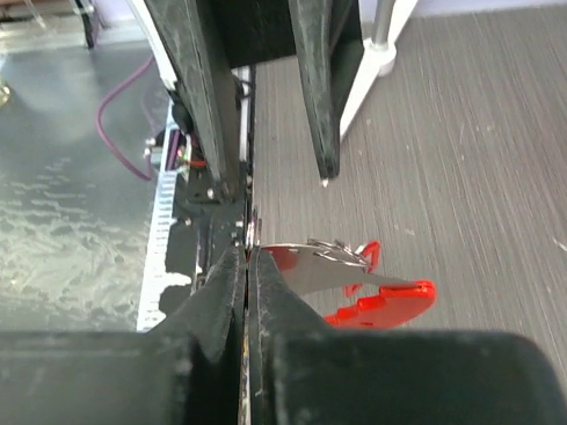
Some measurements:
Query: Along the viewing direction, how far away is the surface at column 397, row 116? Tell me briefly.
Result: In camera coordinates, the surface at column 397, row 116 has a depth of 67.1 centimeters.
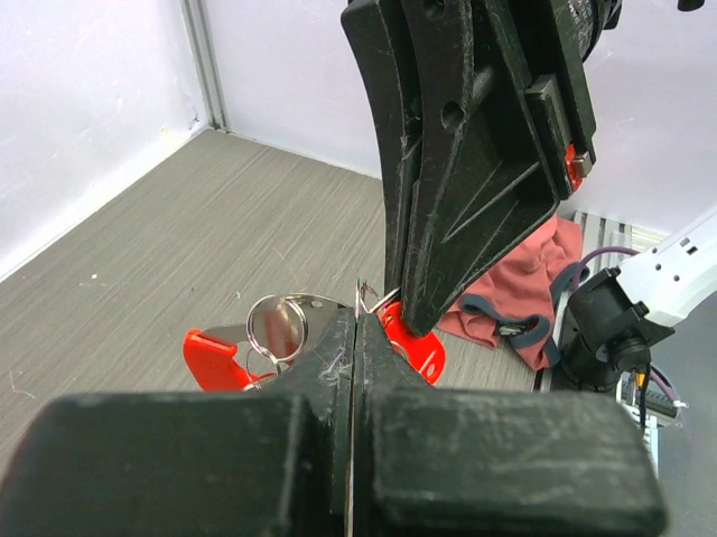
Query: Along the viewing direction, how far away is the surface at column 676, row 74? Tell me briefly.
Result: In camera coordinates, the surface at column 676, row 74 has a depth of 55.4 centimeters.
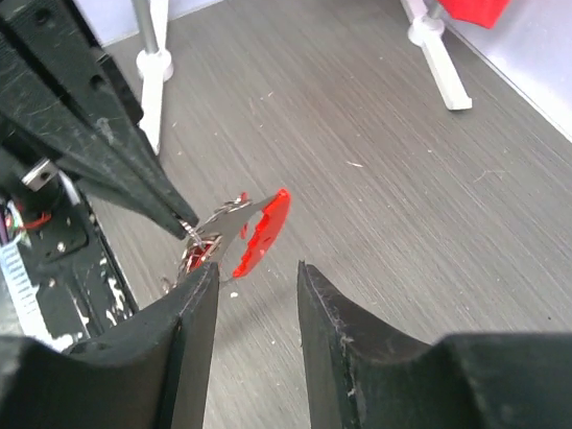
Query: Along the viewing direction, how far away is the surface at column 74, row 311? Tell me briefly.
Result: In camera coordinates, the surface at column 74, row 311 has a depth of 51.0 centimeters.
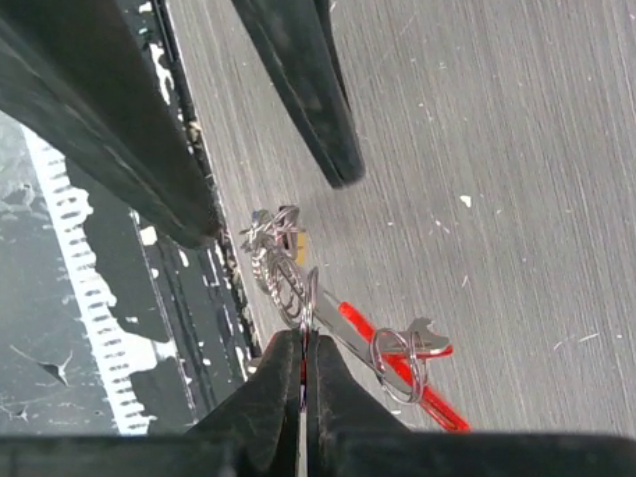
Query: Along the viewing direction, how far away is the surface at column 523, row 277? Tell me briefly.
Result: In camera coordinates, the surface at column 523, row 277 has a depth of 44.2 centimeters.
